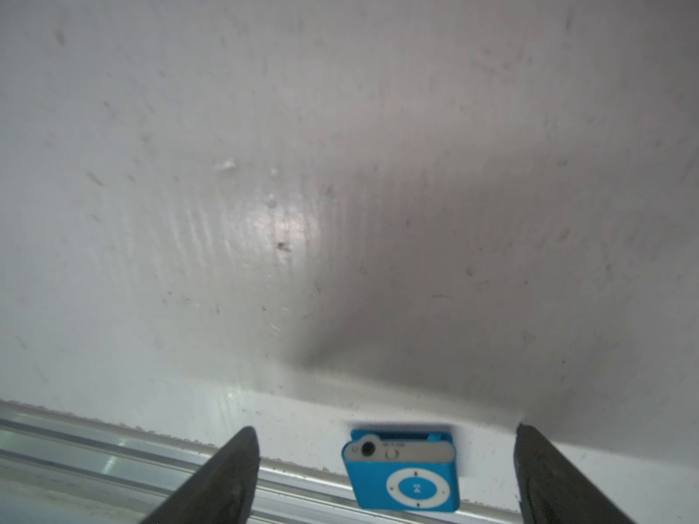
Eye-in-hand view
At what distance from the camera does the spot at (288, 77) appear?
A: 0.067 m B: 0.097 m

A

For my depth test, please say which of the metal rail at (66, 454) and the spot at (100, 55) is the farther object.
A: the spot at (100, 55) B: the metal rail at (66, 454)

B

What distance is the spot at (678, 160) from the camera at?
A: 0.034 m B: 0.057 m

B

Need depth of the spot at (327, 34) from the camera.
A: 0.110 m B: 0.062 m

B

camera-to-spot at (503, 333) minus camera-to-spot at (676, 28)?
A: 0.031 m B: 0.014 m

A

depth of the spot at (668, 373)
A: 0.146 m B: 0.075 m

B

